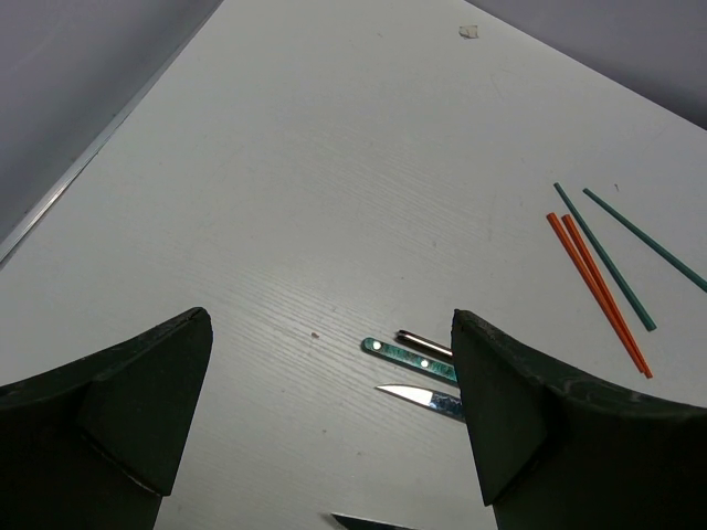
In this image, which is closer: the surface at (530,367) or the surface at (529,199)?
the surface at (530,367)
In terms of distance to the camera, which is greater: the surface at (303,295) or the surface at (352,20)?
the surface at (352,20)
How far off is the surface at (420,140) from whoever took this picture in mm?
478 millimeters
